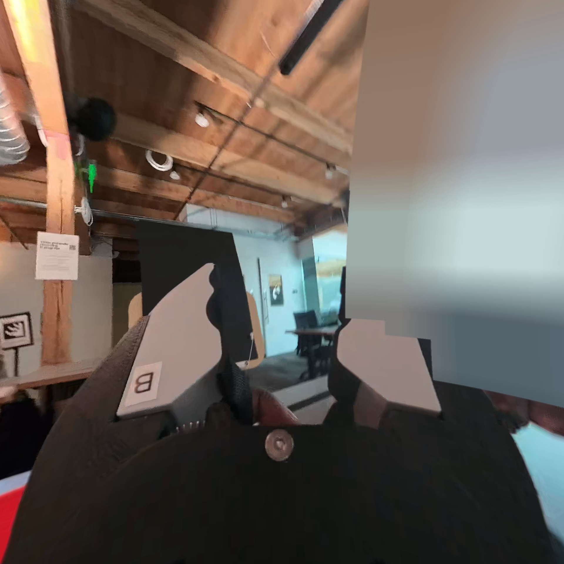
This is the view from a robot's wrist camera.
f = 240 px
Out of the surface at column 77, row 164 and the wooden post at column 58, row 213, closest to the camera is the wooden post at column 58, row 213.
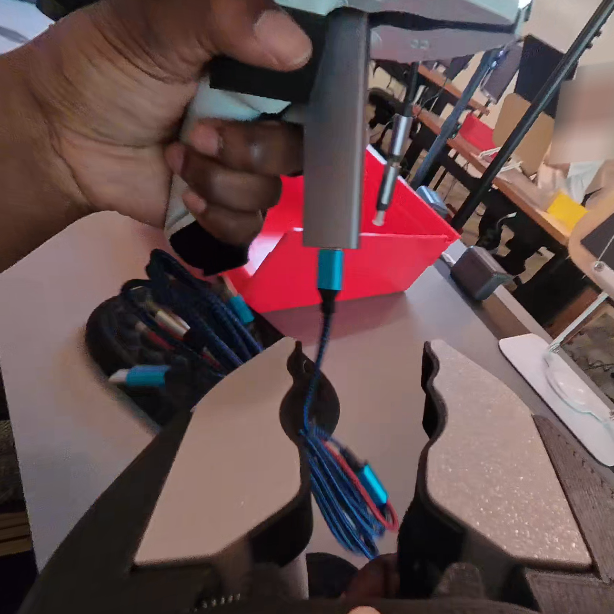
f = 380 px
Out of the red bin at column 381, row 271 and the hub at column 334, row 157, closest to the camera is the hub.
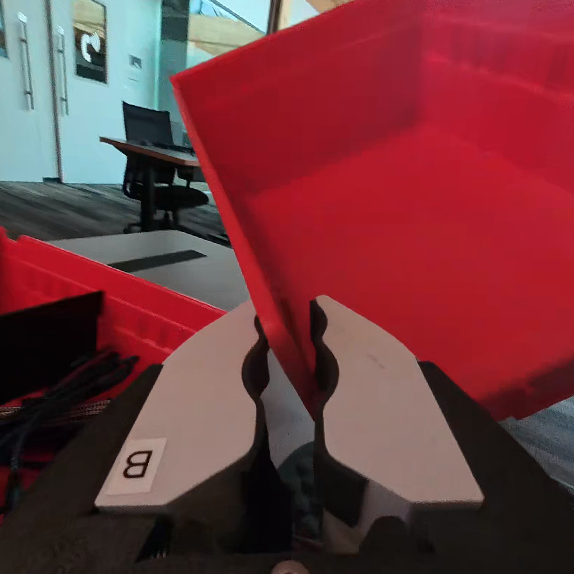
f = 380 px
Out of the grey counter at column 180, row 267 and the empty red bin at column 476, row 218, closest to the camera is the empty red bin.
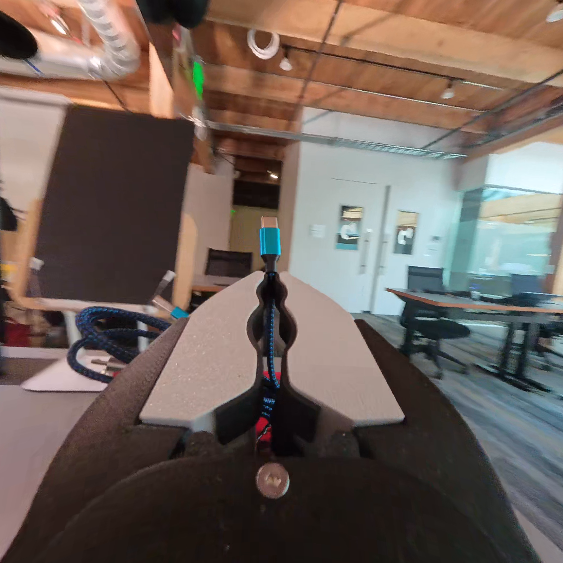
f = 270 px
Out of the surface at column 147, row 26 and the surface at column 517, row 505, closest to the camera is the surface at column 517, row 505.
